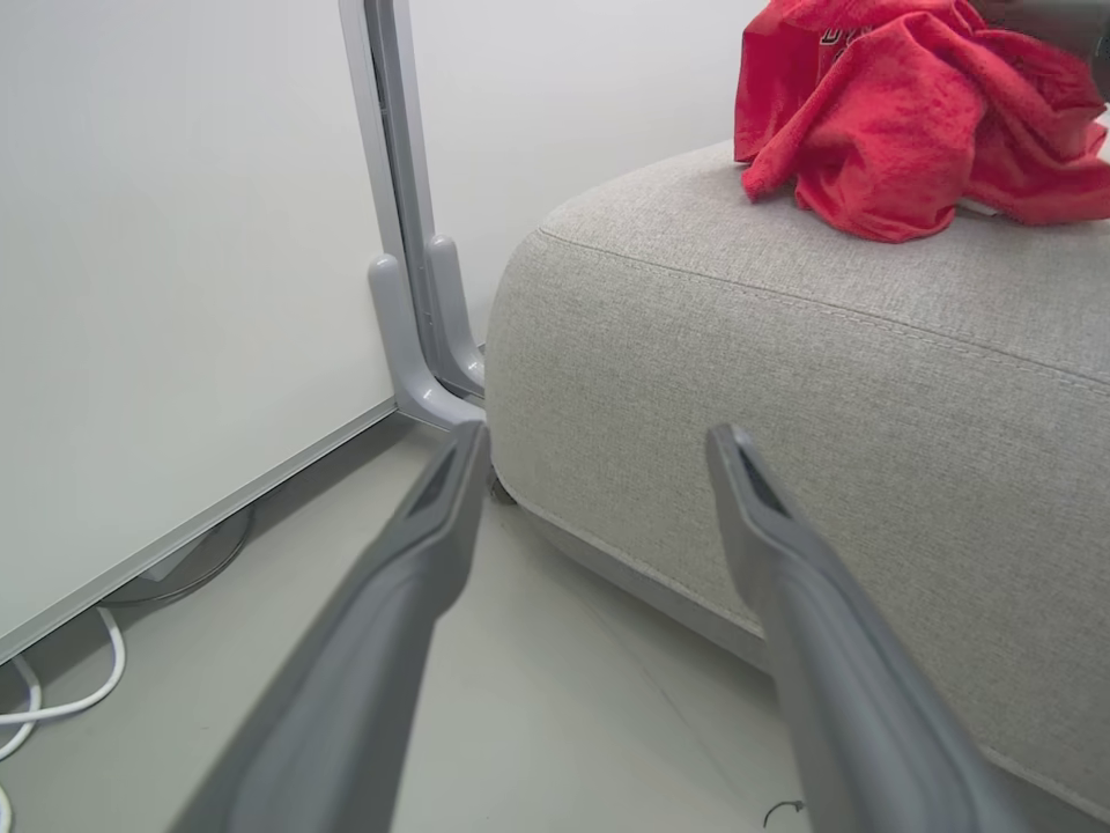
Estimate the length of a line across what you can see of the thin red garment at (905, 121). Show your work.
Real size ~ 19.8 cm
Edge pixels: (734, 121), (1097, 121)
Size in pixels = 1097 - 734 = 363 px
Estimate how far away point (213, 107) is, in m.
0.405
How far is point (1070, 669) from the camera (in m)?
0.250
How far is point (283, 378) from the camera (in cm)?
52.6
